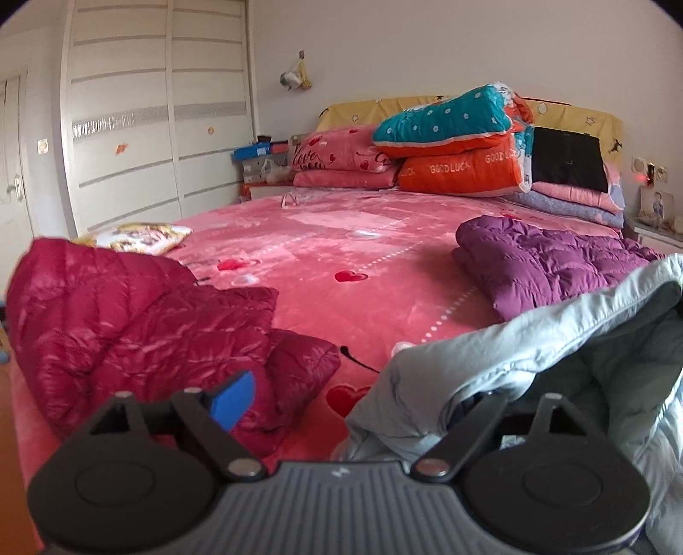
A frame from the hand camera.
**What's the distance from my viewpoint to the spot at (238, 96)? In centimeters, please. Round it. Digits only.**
222

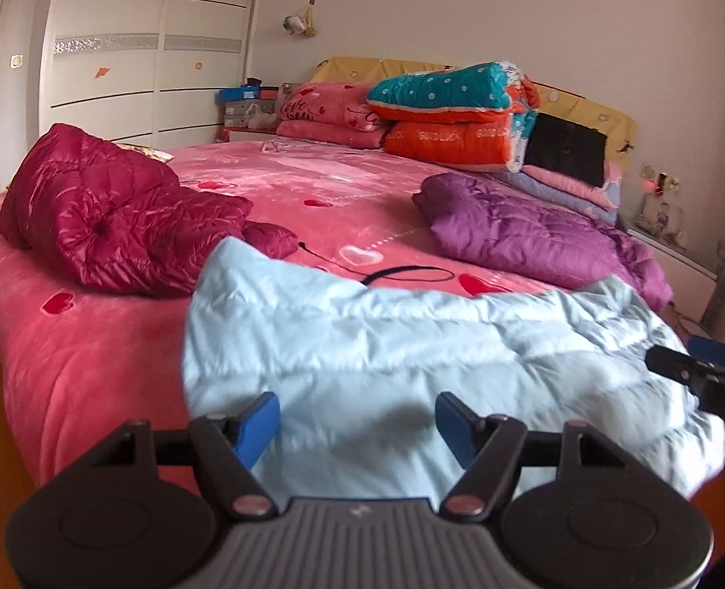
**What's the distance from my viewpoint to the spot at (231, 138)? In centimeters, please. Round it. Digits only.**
220

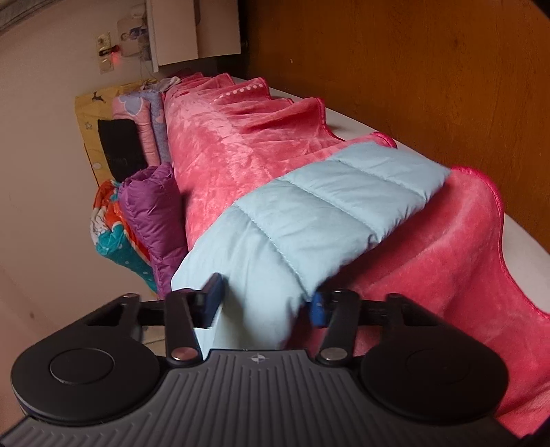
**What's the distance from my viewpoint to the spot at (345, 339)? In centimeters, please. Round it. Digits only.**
7

